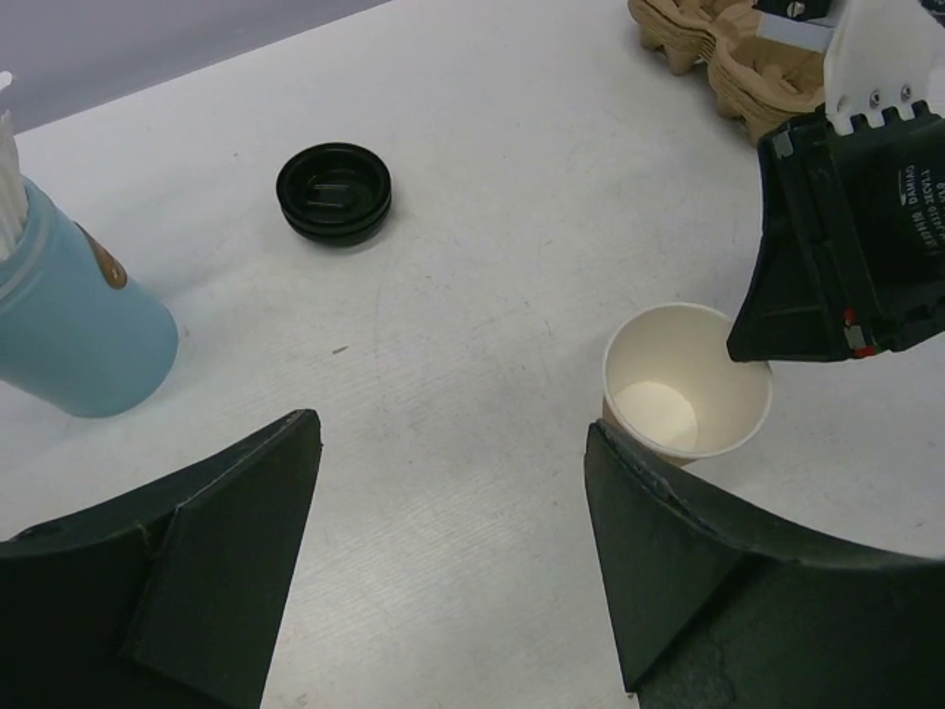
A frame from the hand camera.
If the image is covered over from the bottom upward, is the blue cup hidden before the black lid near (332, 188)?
yes

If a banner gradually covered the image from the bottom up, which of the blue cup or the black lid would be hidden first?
the blue cup

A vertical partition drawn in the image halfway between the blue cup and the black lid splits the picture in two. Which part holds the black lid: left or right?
right

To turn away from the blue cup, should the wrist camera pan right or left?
right

